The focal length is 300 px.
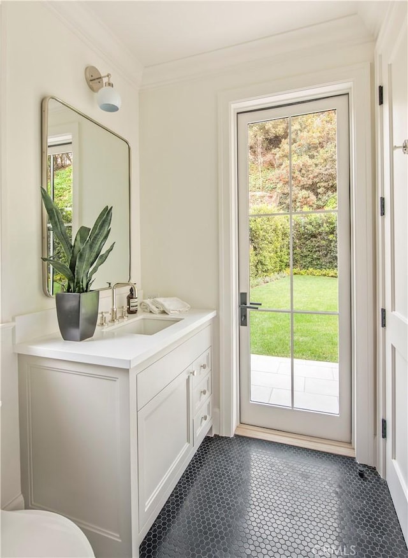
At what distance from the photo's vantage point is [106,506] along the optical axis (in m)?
1.18

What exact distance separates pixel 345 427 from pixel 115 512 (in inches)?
58.0

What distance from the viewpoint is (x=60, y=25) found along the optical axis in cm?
155

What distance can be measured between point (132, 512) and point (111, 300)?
1.06 metres

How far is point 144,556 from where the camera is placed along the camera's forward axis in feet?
4.00

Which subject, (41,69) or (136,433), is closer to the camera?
(136,433)

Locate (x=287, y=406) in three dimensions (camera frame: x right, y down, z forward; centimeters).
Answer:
(57, 87, 205)

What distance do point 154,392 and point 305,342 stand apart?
1.14 m

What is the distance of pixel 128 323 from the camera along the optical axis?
181 centimetres

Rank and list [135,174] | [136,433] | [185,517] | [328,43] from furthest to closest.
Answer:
[135,174], [328,43], [185,517], [136,433]

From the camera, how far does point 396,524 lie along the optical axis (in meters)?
1.35

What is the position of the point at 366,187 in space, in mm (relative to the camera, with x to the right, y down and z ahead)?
(923, -518, 1703)

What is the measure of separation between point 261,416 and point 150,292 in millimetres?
1189

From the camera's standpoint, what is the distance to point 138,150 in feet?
7.32

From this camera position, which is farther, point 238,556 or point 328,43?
point 328,43

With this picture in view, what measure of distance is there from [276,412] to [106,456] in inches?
50.6

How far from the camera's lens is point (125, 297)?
2.07 m

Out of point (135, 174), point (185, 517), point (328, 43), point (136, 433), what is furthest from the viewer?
point (135, 174)

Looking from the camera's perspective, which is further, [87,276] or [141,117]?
[141,117]

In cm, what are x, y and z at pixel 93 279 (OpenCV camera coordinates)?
(-65, 0, 176)

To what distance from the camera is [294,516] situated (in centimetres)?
140

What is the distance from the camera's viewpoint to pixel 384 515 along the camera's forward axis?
1.41 meters

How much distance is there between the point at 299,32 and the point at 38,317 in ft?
7.03
